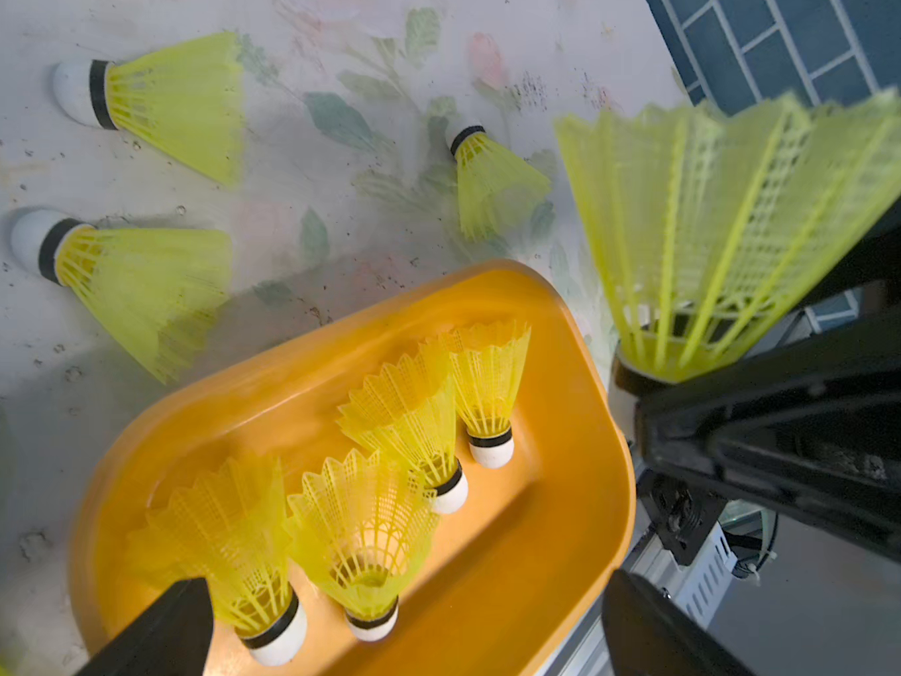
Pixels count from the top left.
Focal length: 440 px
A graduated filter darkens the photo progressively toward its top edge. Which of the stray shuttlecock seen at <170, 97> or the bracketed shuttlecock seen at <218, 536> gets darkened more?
the stray shuttlecock

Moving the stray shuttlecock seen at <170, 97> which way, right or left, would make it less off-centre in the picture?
right

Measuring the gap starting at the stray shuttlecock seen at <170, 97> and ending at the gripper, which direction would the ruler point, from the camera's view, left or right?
right

